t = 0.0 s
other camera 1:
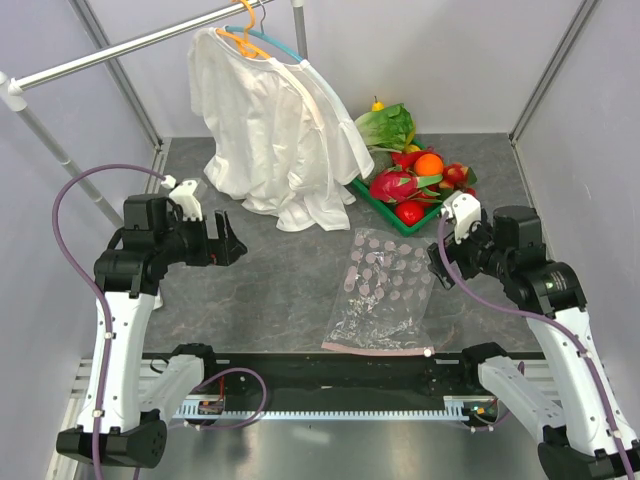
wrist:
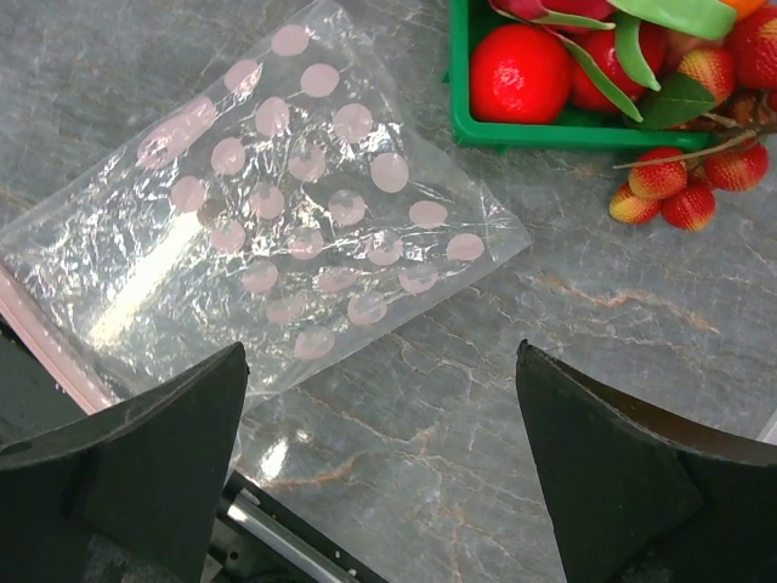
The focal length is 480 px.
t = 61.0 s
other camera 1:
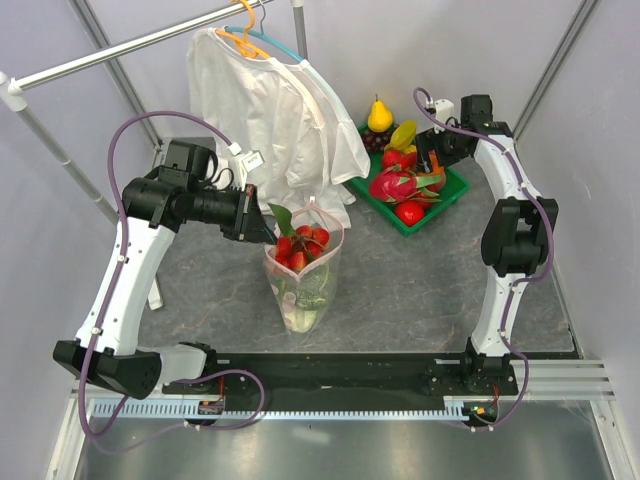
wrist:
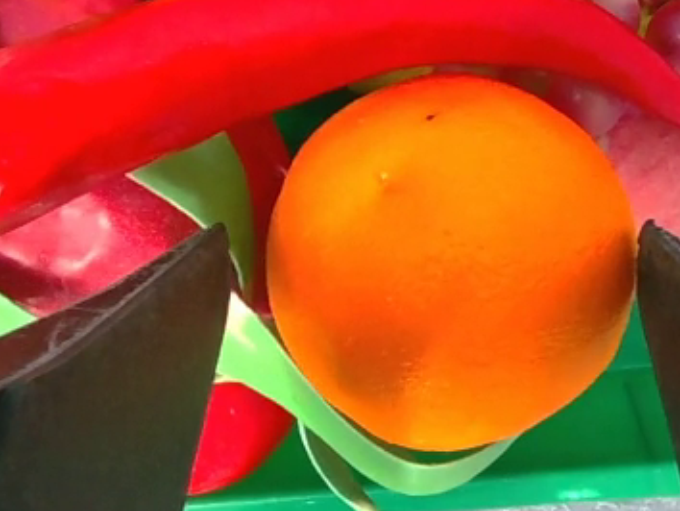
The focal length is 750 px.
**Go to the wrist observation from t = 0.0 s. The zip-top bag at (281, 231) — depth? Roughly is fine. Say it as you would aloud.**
Thirteen inches.

